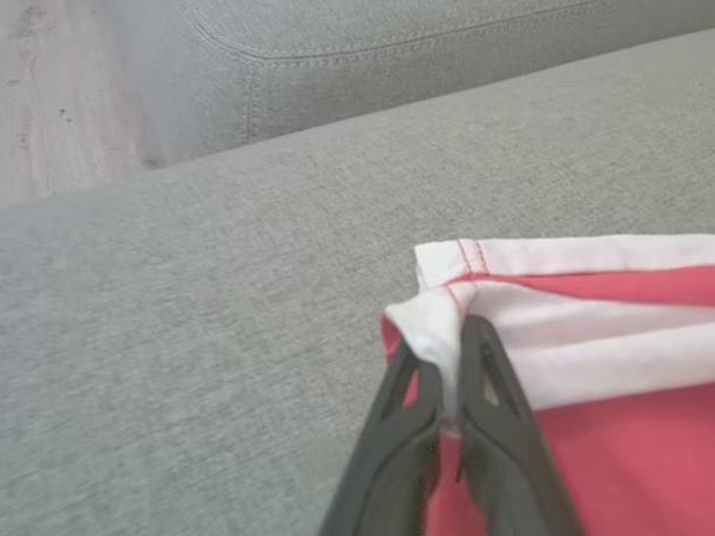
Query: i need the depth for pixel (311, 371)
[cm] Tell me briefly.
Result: Measured from the camera, pixel (311, 371) is 14.7 centimetres away.
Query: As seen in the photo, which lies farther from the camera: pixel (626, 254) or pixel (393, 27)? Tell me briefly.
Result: Out of pixel (626, 254) and pixel (393, 27), the one further from the camera is pixel (393, 27).
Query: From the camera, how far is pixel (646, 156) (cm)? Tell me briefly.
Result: Pixel (646, 156) is at a depth of 20.4 centimetres.
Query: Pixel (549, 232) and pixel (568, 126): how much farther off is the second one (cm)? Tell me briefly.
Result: Depth-wise, pixel (568, 126) exceeds pixel (549, 232) by 5.1 centimetres.
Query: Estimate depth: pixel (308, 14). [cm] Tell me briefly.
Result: The z-distance from the camera to pixel (308, 14) is 38.4 centimetres.
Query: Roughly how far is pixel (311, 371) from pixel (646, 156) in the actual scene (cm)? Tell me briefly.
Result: The direct distance between pixel (311, 371) and pixel (646, 156) works out to 15.2 centimetres.
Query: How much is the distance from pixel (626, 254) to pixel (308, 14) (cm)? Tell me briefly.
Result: In the real scene, pixel (626, 254) and pixel (308, 14) are separated by 30.1 centimetres, point to point.
